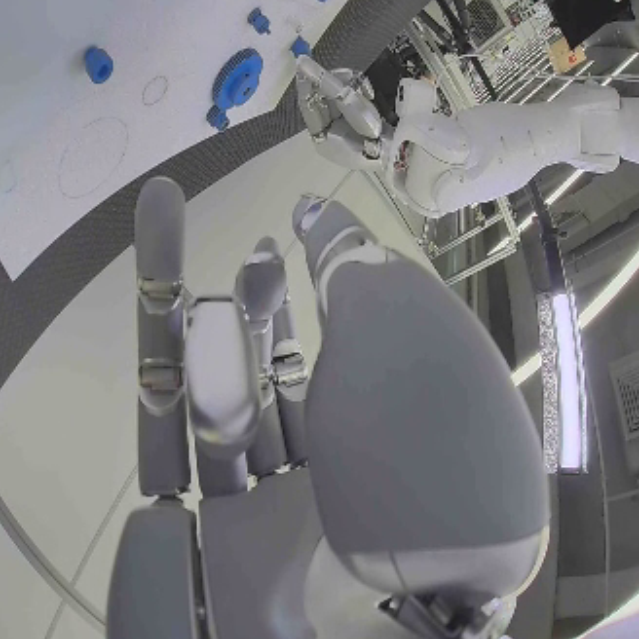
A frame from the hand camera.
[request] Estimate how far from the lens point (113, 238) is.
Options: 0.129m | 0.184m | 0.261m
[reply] 0.261m
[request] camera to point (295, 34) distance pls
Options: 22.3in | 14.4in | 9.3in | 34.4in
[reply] 9.3in
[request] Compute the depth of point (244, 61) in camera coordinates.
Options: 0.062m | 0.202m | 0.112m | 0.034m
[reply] 0.202m
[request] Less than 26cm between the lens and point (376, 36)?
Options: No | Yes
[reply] No
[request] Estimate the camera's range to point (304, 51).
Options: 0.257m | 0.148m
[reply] 0.257m
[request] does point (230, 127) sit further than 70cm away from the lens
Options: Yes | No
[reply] No
